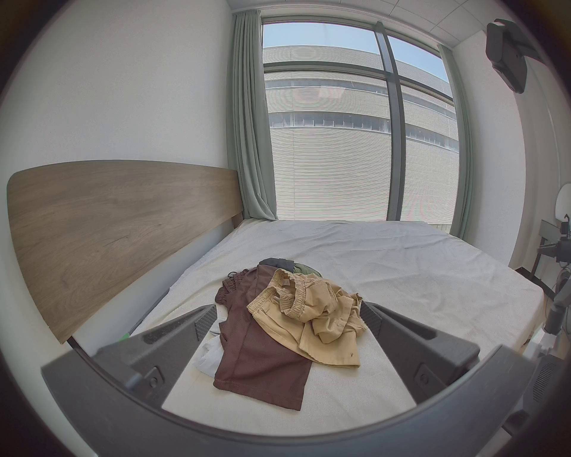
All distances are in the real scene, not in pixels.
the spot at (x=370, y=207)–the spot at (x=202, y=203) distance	158.3 centimetres
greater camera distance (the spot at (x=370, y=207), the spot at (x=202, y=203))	the spot at (x=370, y=207)
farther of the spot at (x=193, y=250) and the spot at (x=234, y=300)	the spot at (x=193, y=250)
